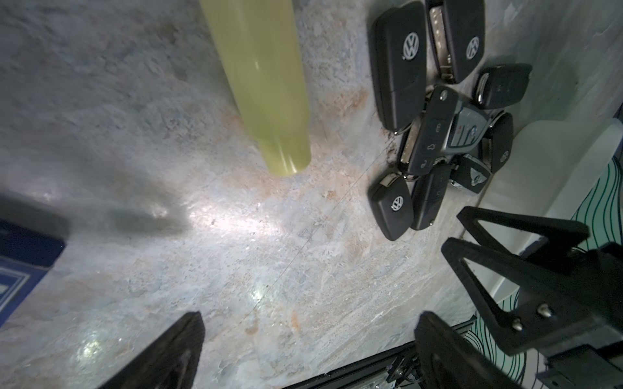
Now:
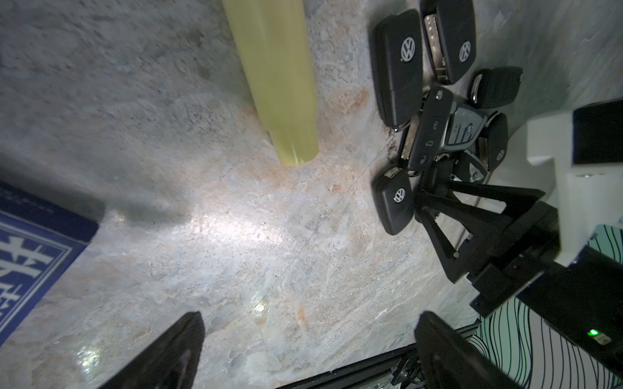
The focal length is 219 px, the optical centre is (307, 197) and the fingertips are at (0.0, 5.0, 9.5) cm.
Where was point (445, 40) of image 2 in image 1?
[451, 35]
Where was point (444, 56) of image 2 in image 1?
[450, 53]
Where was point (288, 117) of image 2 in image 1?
[275, 125]
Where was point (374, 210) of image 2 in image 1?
[372, 216]
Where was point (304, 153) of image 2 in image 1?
[295, 163]
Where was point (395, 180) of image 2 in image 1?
[392, 189]
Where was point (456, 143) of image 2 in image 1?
[458, 145]
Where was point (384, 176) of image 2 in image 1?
[381, 184]
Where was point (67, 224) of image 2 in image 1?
[23, 249]
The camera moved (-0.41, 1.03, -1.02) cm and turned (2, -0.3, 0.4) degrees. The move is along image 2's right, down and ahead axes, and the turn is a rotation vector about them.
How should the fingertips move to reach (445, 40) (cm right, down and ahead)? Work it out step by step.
In image 1: (451, 35)
Lens distortion: small
Without the rotation = (451, 35) rotated by (-2, 0.3, -0.4) degrees = (448, 45)
Disparity in y = 45 - 40 = 5 px, too small to triangulate
Depth by eye ~ 15.0 cm
Right of the camera ~ 9.5 cm
Down from the camera ~ -10.1 cm
From the fingertips = (right, down, depth) - fingertips = (9.5, -10.1, 15.0) - (0.0, 5.0, 9.5) = (9.5, -15.1, 5.5) cm
Would the fingertips close on that exact spot? no
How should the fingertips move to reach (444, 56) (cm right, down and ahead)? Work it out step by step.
In image 1: (450, 53)
Lens distortion: small
Without the rotation = (450, 53) rotated by (-2, 0.3, -0.4) degrees = (448, 62)
Disparity in y = 62 - 56 = 6 px, too small to triangulate
Depth by eye ~ 15.6 cm
Right of the camera ~ 9.8 cm
Down from the camera ~ -9.5 cm
From the fingertips = (right, down, depth) - fingertips = (9.8, -9.5, 15.6) - (0.0, 5.0, 9.5) = (9.8, -14.5, 6.1) cm
Would the fingertips close on that exact spot? no
